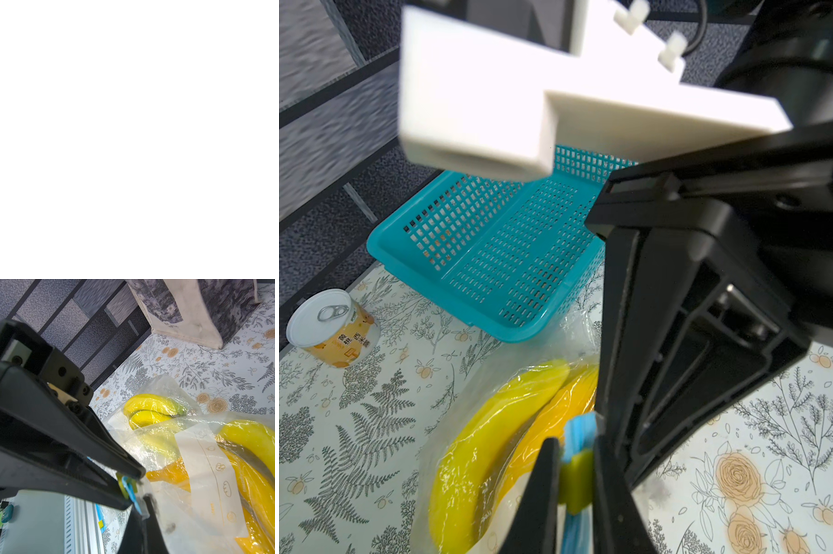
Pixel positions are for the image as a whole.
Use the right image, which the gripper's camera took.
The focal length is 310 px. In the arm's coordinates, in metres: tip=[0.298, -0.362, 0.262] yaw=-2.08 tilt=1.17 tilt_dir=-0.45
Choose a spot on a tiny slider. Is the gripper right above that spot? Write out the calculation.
Tiny slider: at (578, 474)
Going straight down, the gripper lands at: (571, 451)
Offset right in the image: about 0.003 m
Offset up in the image: about -0.007 m
Image right, in the arm's axes = (cos(yaw), sin(yaw)) = (cos(-2.08), sin(-2.08)) = (-0.487, -0.873)
Image up, in the arm's axes = (-sin(yaw), cos(yaw)) = (0.873, -0.487)
Move = offset right * image right + offset up * image up = 0.003 * (-0.487, -0.873) + (-0.007) * (0.873, -0.487) = (-0.008, 0.001) m
Target = tip + move = (0.298, -0.362) + (-0.008, 0.001) = (0.290, -0.361) m
Length of the move = sqrt((-0.008)^2 + 0.001^2) = 0.008 m
Lined up (within 0.02 m)? 0.008 < 0.02, so yes
